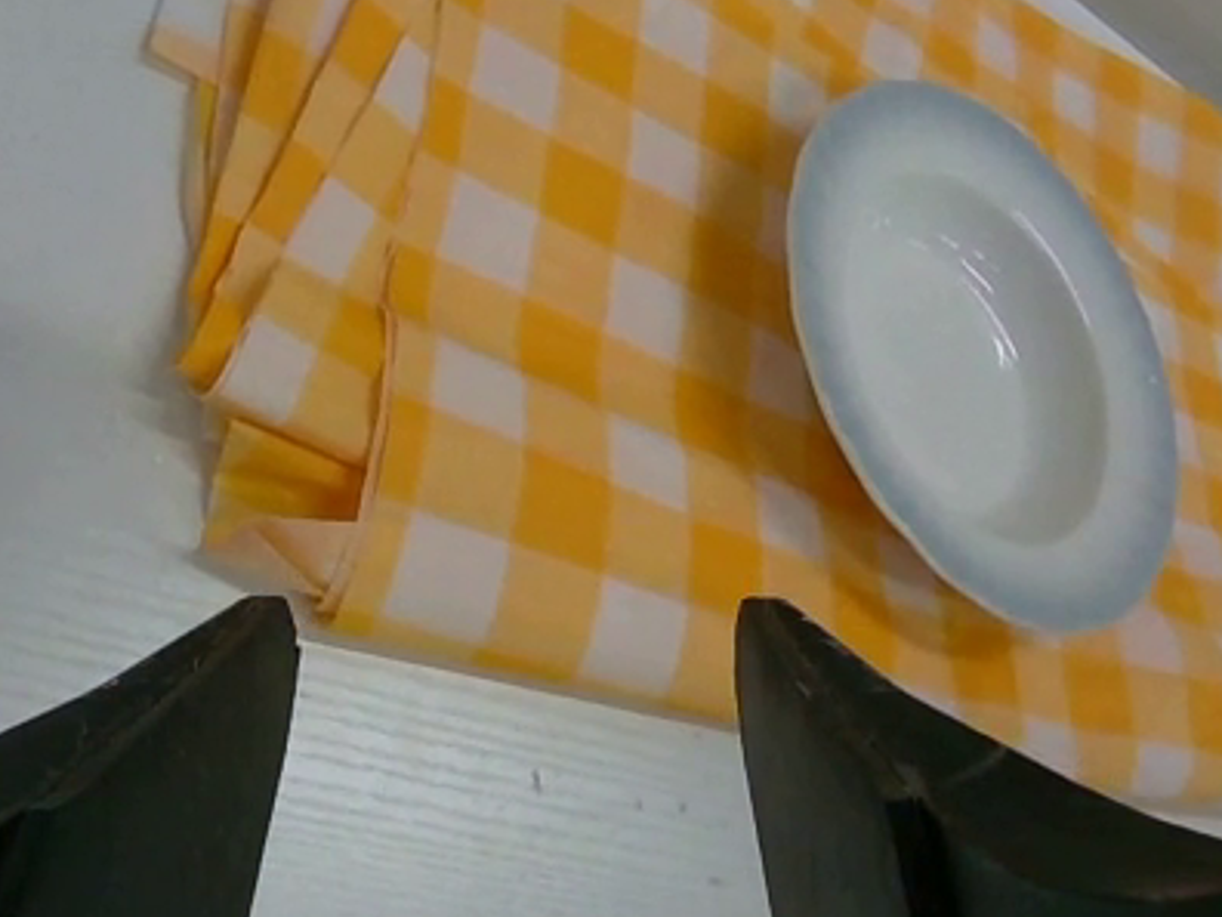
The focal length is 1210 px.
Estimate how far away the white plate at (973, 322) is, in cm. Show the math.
Actual span ≈ 17.7 cm
Edges: (852, 96), (1112, 618)
Span in pixels = √((1112 − 852)² + (618 − 96)²) = 583 px
Depth = focal length × actual span ÷ span in pixels = 1210 × 17.7 ÷ 583 = 36.7 cm
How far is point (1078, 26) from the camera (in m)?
0.557
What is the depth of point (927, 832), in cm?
7.8
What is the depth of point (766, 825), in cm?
12.9
